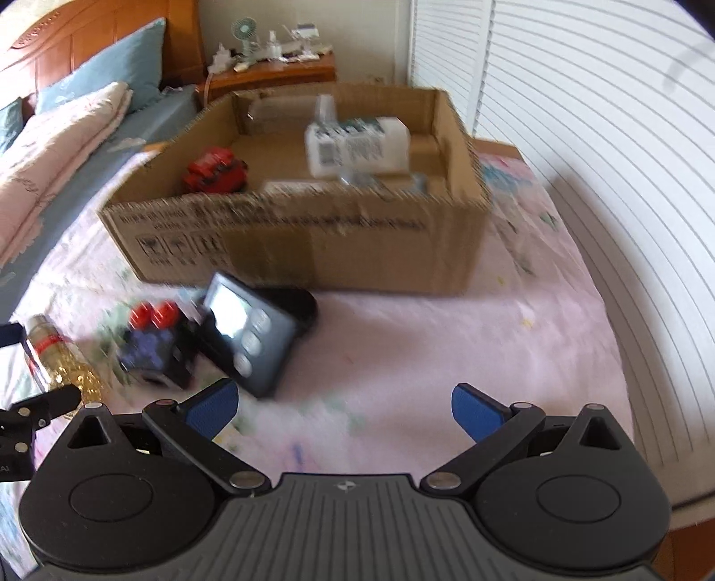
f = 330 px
From where the picture was taken, point (x=570, y=263) is about 0.229 metres away.
Of point (x=353, y=446) and point (x=508, y=443), the one sitting further away is point (x=353, y=446).
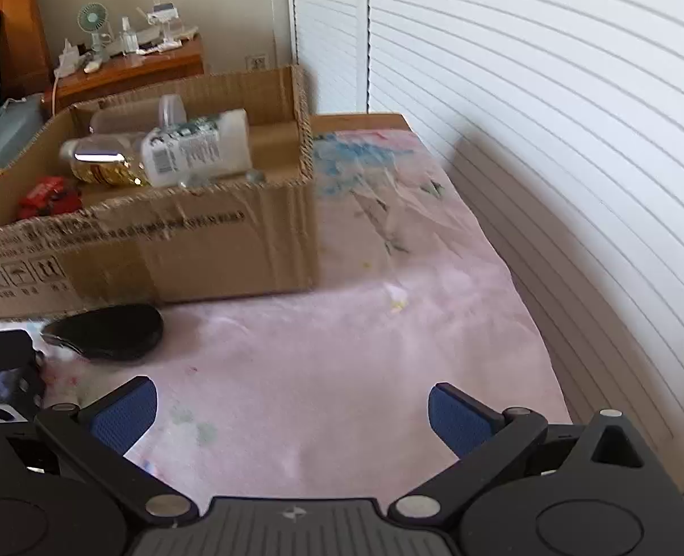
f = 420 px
From where the picture was taken, point (x=211, y=245) is about 0.216 metres away.
Of point (x=453, y=364) and point (x=522, y=419), the one sitting further away is point (x=453, y=364).
